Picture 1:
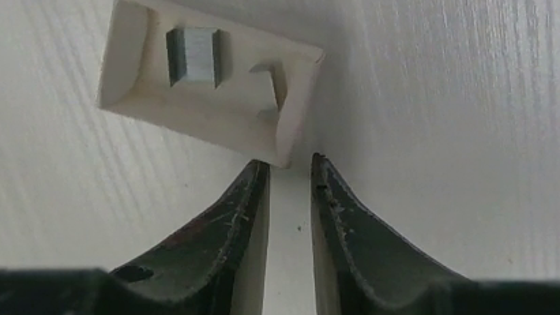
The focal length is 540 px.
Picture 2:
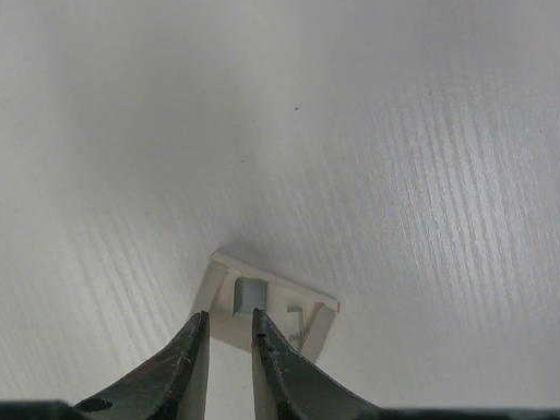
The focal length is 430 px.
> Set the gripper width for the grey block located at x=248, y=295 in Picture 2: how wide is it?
Roughly 1.3 centimeters.
